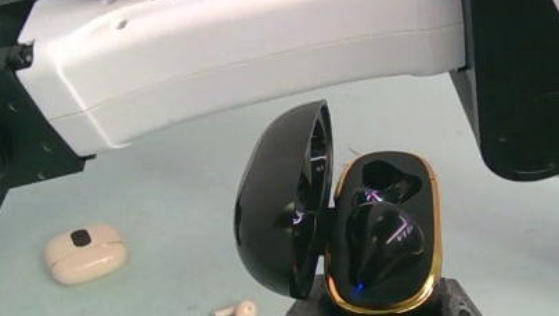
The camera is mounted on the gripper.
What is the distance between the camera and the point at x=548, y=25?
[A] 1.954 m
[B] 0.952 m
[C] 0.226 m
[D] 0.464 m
C

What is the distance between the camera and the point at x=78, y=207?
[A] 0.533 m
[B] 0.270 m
A

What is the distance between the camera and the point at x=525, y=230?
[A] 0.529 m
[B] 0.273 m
A

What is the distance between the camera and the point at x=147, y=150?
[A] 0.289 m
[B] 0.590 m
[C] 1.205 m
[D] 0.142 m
B

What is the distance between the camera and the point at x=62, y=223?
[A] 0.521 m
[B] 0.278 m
A

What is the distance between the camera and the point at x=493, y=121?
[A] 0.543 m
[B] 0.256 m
B

